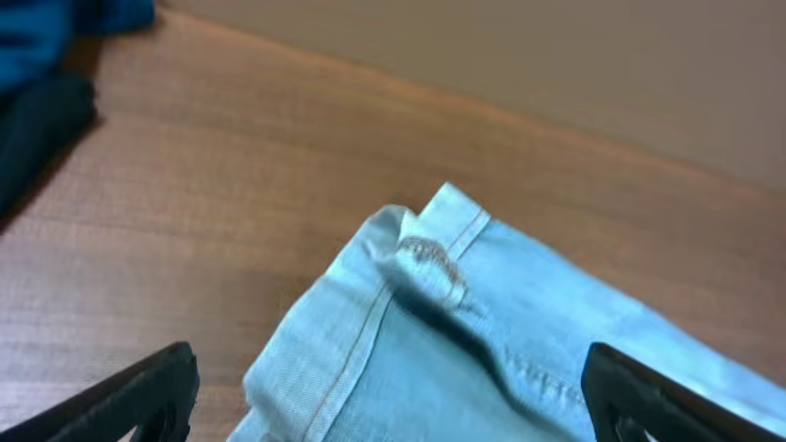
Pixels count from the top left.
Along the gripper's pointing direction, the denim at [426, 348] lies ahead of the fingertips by 8.2 centimeters.
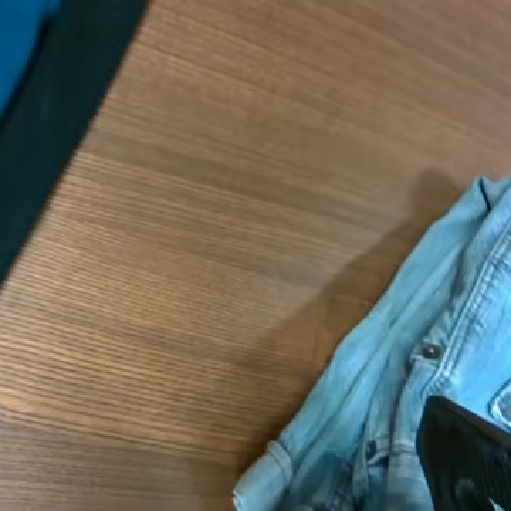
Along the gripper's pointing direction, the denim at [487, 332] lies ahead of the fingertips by 11.9 centimeters.
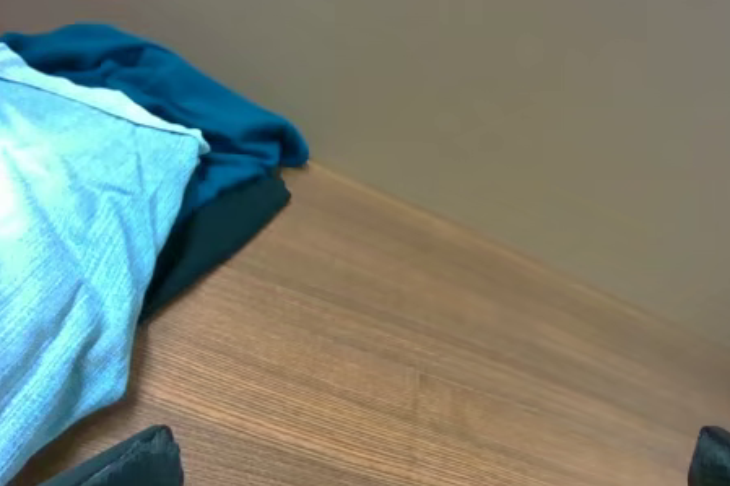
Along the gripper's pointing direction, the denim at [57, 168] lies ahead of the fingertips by 23.0 centimeters.
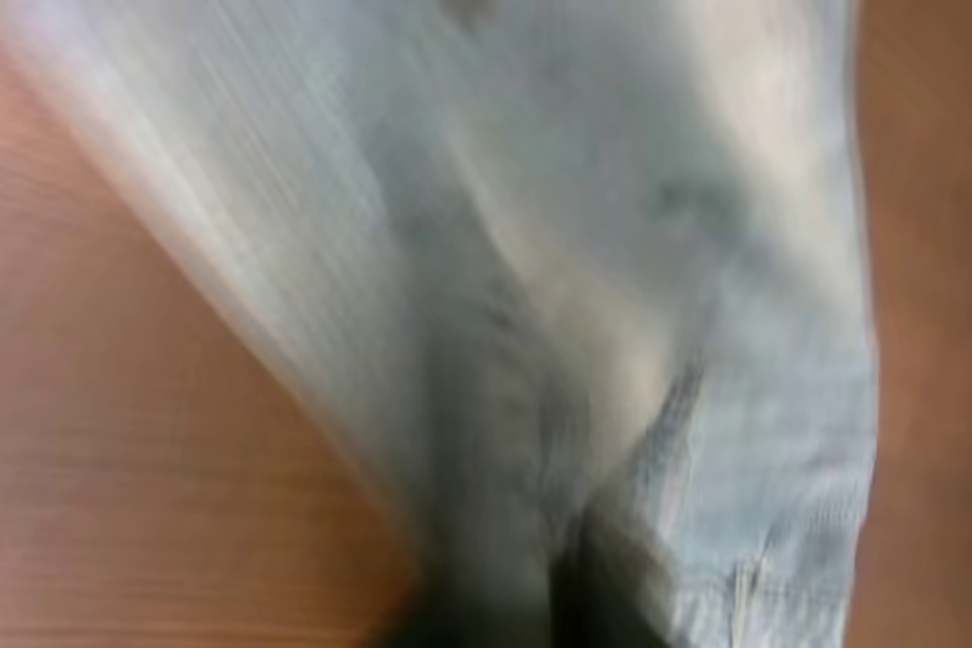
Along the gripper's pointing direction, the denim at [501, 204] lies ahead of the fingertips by 16.9 centimeters.
